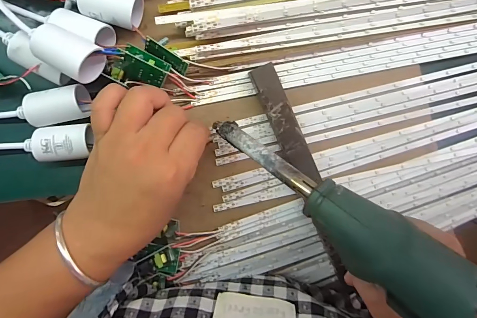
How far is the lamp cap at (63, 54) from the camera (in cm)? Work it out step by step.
Edge pixels: (31, 32), (102, 72)
Physical size ~ 6.0 cm
Apparent size = sqrt((102 - 31)**2 + (72 - 32)**2) = 81 px
Focal length ~ 300 px
Depth = focal length * physical size / apparent size = 300 * 6.0 / 81 = 22.2 cm
